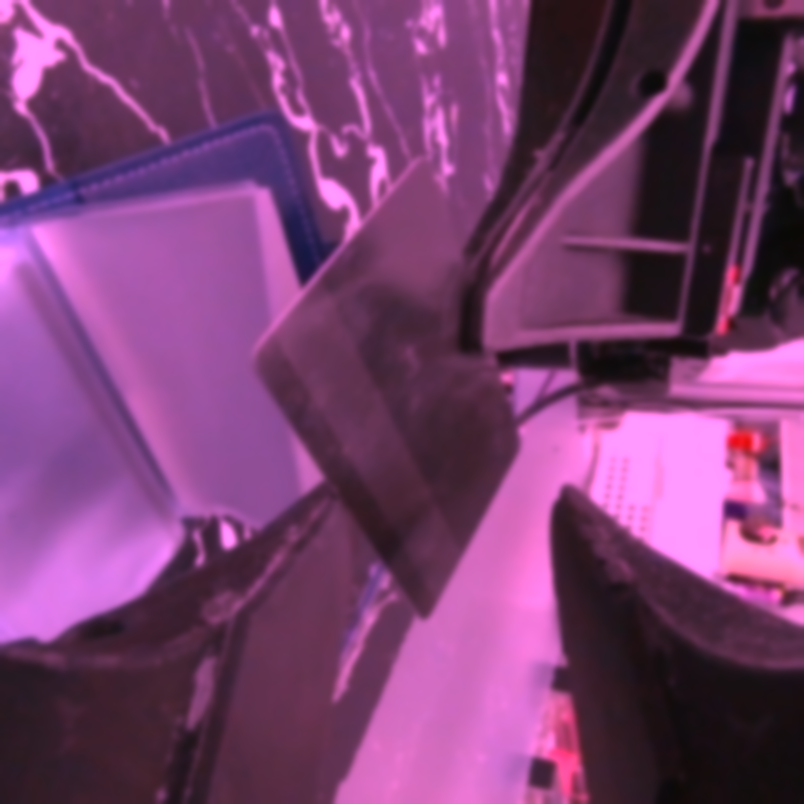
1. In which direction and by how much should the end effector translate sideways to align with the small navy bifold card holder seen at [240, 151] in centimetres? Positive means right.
-5.5
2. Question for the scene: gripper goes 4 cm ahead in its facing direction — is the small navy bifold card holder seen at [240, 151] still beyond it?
Yes
